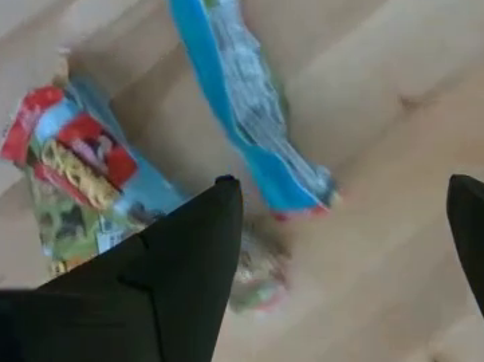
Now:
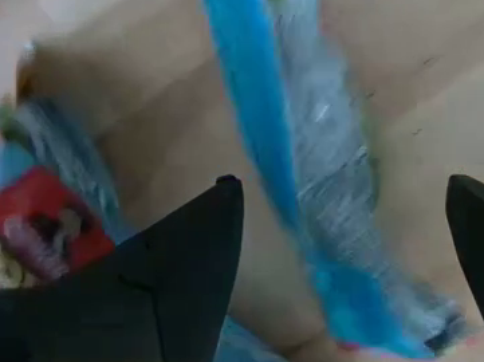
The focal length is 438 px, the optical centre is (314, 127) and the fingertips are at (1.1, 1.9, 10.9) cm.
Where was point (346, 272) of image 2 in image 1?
[268, 162]
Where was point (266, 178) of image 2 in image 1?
[216, 111]
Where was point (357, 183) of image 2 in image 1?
[271, 111]
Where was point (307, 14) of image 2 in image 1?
[231, 15]
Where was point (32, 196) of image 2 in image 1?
[84, 128]
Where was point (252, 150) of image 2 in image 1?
[208, 96]
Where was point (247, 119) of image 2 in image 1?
[203, 78]
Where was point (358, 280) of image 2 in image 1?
[278, 168]
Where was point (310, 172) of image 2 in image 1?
[242, 105]
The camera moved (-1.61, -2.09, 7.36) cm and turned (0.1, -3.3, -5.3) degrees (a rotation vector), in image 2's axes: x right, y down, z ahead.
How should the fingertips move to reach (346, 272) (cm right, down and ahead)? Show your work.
In image 1: (268, 162)
Lens distortion: small
Corrected for the turn = (268, 162) rotated by (-0.1, 3.3, 5.3) degrees = (290, 159)
Shift in y = 159 - 272 = -113 px
Pixels from centre = 159 - 127 = 32 px
Depth = (focal length × move down - pixels from centre × move ahead) / shift = (438 × (-2.09) - 32 × 7.36) / (-113) = (-915.42 - 235.52) / (-113) = -1150.94 / (-113) = 10.2 cm
Right of the camera = (x - centre x) × depth / focal length = (346 - 314) × 10.2 / 438 = 0.7 cm
Down from the camera = (y - centre y) × depth / focal length = (272 - 127) × 10.2 / 438 = 3.4 cm
Offset = (right, down, depth) - fingertips = (0.7, 3.4, 10.2) - (1.1, 1.9, 10.9) = (-0.4, 1.5, -0.7) cm
Would the fingertips close on that exact spot? maybe
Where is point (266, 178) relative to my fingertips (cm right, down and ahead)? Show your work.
In image 1: (216, 111)
Lens distortion: small
Corrected for the turn = (216, 111) rotated by (-0.1, 3.3, 5.3) degrees = (244, 104)
Shift in y = 104 - 178 = -74 px
Pixels from centre = 104 - 127 = -23 px
Depth = (focal length × move down - pixels from centre × move ahead) / shift = (438 × (-2.09) - (-23) × 7.36) / (-74) = (-915.42 - (-169.28)) / (-74) = -746.14 / (-74) = 10.1 cm
Right of the camera = (x - centre x) × depth / focal length = (266 - 314) × 10.1 / 438 = -1.1 cm
Down from the camera = (y - centre y) × depth / focal length = (178 - 127) × 10.1 / 438 = 1.2 cm
Offset = (right, down, depth) - fingertips = (-1.1, 1.2, 10.1) - (1.1, 1.9, 10.9) = (-2.2, -0.7, -0.8) cm
Would the fingertips close on that exact spot? maybe
